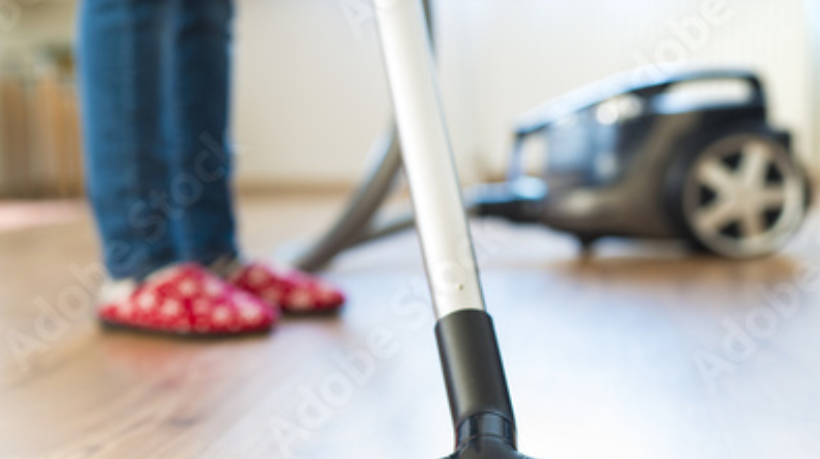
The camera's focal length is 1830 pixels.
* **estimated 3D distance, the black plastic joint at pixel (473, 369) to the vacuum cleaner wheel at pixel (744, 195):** 1.13 meters.
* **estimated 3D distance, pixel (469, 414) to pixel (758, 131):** 1.17 meters.
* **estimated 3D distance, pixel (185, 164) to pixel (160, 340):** 0.17 meters.
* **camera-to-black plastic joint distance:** 1.18 meters.
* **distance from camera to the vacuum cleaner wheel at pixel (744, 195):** 2.23 meters.
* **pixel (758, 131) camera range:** 2.23 meters.
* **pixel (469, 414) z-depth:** 1.17 meters.
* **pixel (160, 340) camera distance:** 1.71 meters.
